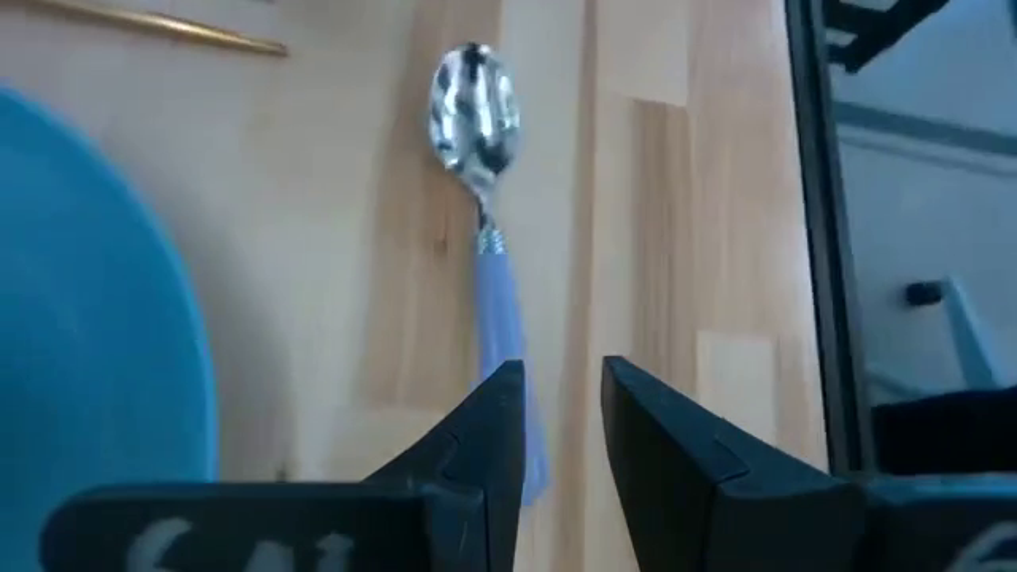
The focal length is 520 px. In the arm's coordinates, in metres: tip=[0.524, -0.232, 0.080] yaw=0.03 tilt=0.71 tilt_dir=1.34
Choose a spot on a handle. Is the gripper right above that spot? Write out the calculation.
Handle: pixel (506, 318)
Spot straight below the gripper: (499, 415)
Offset right in the image: about 0.001 m
Offset up in the image: about 0.032 m
Image right, in the arm's axes = (cos(yaw), sin(yaw)) = (cos(0.03), sin(0.03)) = (1.000, 0.030)
Image up, in the arm's axes = (-sin(yaw), cos(yaw)) = (-0.030, 1.000)
Move = offset right * image right + offset up * image up = 0.001 * (1.000, 0.030) + 0.032 * (-0.030, 1.000) = (0.000, 0.032) m
Goal = tip + move = (0.524, -0.232) + (0.000, 0.032) = (0.524, -0.200) m
Distance to move = sqrt(0.000^2 + 0.032^2) = 0.032 m
Lined up (within 0.02 m)? 0.032 >= 0.02, so no
